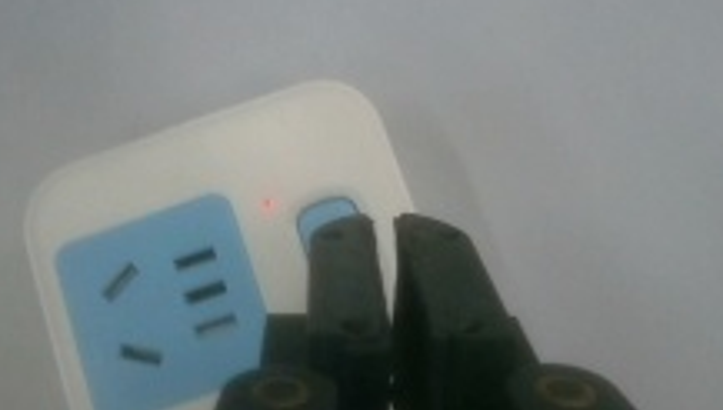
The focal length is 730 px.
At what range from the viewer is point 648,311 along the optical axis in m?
0.157

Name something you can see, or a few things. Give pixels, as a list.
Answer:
- small blue switch button (331, 218)

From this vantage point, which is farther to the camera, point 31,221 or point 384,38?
point 384,38

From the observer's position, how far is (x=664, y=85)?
0.166 m

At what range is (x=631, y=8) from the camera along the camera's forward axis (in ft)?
0.555

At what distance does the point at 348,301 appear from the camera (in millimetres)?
82

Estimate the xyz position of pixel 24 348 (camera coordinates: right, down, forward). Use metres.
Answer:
(-0.075, 0.032, 0.155)

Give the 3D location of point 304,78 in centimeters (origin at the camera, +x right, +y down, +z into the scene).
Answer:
(-1.3, -2.9, 16.6)

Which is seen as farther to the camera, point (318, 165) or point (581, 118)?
point (581, 118)

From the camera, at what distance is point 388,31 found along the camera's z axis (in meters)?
0.168

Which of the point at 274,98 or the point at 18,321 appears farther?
the point at 18,321

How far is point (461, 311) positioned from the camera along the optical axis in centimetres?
8.0

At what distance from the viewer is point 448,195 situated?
0.529ft

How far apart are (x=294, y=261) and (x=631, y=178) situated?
0.262ft

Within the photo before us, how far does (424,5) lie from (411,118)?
0.027 meters

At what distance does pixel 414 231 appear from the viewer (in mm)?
96
